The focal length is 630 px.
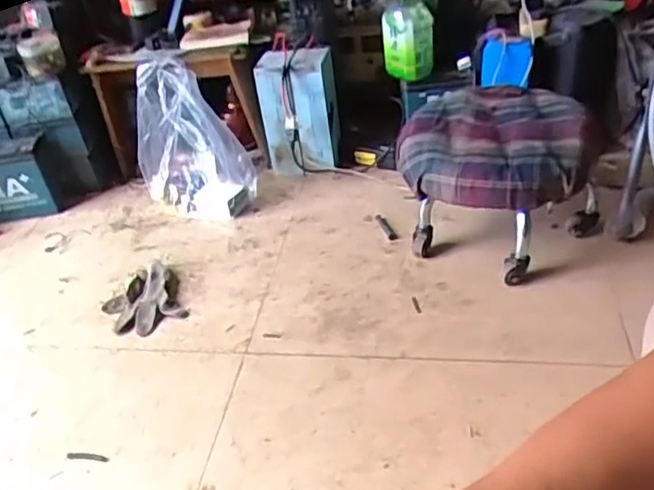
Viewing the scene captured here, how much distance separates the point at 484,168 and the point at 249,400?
524 mm

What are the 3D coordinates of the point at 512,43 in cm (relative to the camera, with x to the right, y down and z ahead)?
(39.8, -43.2, 135.8)

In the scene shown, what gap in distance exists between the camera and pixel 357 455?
86.6 centimetres

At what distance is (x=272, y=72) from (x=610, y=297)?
815 mm

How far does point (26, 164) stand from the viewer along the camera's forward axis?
1.414 meters

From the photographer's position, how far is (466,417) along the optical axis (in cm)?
89.8

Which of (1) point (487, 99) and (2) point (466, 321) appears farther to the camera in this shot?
(1) point (487, 99)

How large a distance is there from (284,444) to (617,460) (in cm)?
65.7

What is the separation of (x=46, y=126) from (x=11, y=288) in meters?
0.406

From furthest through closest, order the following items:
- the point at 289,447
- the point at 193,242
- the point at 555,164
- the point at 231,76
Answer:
the point at 231,76
the point at 193,242
the point at 555,164
the point at 289,447

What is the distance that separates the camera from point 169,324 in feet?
3.684

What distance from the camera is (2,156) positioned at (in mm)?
1407

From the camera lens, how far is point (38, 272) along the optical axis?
4.259ft

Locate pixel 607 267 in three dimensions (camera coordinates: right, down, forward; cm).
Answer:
(50.0, 4.0, 112.6)

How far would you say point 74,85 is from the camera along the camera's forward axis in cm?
145.0

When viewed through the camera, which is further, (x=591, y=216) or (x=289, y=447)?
(x=591, y=216)

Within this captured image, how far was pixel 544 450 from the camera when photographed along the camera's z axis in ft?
1.014

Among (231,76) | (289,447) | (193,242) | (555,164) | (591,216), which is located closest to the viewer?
(289,447)

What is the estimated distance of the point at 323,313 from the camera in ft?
3.619

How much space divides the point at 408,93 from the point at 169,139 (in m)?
0.551

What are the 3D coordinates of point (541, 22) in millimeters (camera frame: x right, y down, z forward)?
(462, -479, 1363)

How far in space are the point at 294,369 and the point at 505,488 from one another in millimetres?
725

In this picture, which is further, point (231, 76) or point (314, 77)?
point (231, 76)
